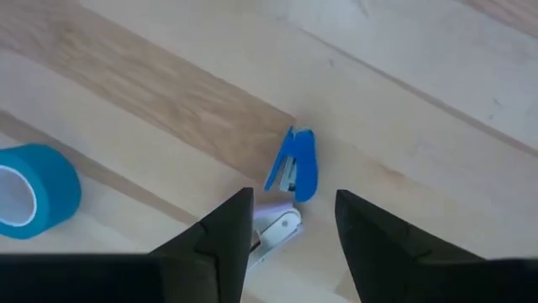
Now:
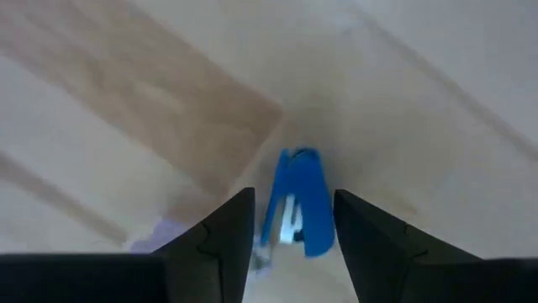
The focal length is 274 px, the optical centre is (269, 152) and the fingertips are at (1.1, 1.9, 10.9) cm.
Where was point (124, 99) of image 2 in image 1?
[192, 124]
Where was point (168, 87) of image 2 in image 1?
[220, 113]
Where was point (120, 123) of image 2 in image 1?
[190, 140]
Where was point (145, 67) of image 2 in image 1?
[204, 102]
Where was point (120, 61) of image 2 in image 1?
[188, 99]
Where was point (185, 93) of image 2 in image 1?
[232, 115]
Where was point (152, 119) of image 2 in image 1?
[211, 135]
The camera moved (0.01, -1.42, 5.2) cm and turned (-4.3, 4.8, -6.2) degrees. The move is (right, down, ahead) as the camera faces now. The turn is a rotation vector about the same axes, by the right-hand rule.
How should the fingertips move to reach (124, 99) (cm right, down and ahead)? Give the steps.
Same point in image 1: (192, 124)
Lens distortion: small
Without the rotation = (192, 124) rotated by (4.3, -4.8, 6.2) degrees = (170, 92)
Parallax in x = 170 - 124 = 46 px
Pixels from centre = 170 - 269 = -99 px
Depth = (focal length · move right - pixels from centre · move ahead) / parallax = (274 · 0.01 - (-99) · 5.2) / 46 = (2.74 - (-514.8)) / 46 = 517.54 / 46 = 11.3 cm
Right of the camera = (x - centre x) · depth / focal length = (124 - 269) · 11.3 / 274 = -6.0 cm
Down from the camera = (y - centre y) · depth / focal length = (99 - 152) · 11.3 / 274 = -2.2 cm
Offset = (right, down, depth) - fingertips = (-6.0, -2.2, 11.3) - (1.1, 1.9, 10.9) = (-7.1, -4.1, 0.4) cm
Would the fingertips close on that exact spot? no
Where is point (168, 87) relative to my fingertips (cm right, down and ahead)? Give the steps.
Same point in image 1: (220, 113)
Lens distortion: small
Without the rotation = (220, 113) rotated by (4.3, -4.8, 6.2) degrees = (201, 84)
Parallax in x = 201 - 168 = 33 px
Pixels from centre = 201 - 269 = -68 px
Depth = (focal length · move right - pixels from centre · move ahead) / parallax = (274 · 0.01 - (-68) · 5.2) / 33 = (2.74 - (-353.6)) / 33 = 356.34 / 33 = 10.8 cm
Right of the camera = (x - centre x) · depth / focal length = (168 - 269) · 10.8 / 274 = -4.0 cm
Down from the camera = (y - centre y) · depth / focal length = (87 - 152) · 10.8 / 274 = -2.6 cm
Offset = (right, down, depth) - fingertips = (-4.0, -2.6, 10.8) - (1.1, 1.9, 10.9) = (-5.1, -4.5, -0.1) cm
Would the fingertips close on that exact spot? no
